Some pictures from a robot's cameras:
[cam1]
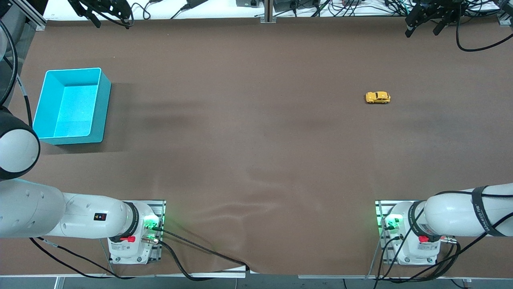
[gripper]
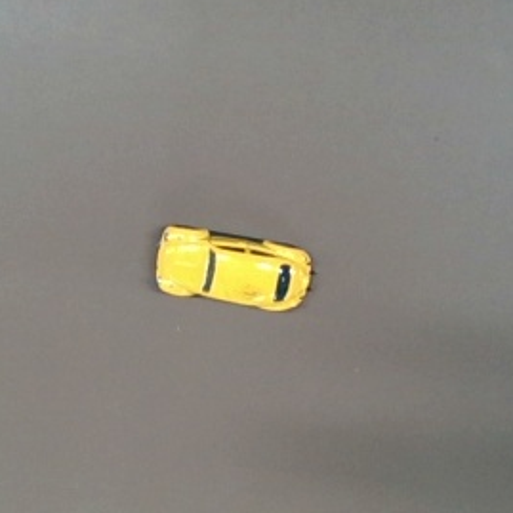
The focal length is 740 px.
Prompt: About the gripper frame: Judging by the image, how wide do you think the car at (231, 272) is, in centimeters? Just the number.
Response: 4.6

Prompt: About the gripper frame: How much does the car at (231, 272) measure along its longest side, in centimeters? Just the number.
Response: 10.8

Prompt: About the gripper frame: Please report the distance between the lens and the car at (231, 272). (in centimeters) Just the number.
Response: 49.4

